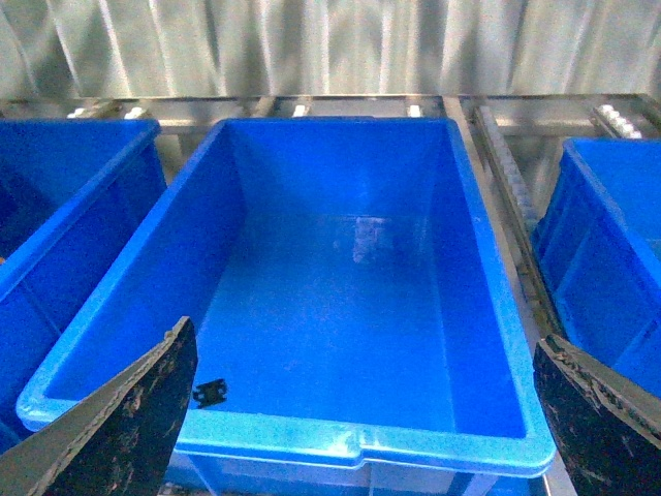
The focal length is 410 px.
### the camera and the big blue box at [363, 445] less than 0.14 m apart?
nope

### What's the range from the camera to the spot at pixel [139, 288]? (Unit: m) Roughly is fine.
From the lens, the spot at pixel [139, 288] is about 0.39 m away.

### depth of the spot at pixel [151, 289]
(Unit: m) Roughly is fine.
The camera is separated from the spot at pixel [151, 289] by 0.41 m.

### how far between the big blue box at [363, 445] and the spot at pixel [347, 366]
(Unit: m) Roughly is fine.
The straight-line distance between the big blue box at [363, 445] and the spot at pixel [347, 366] is 0.25 m.

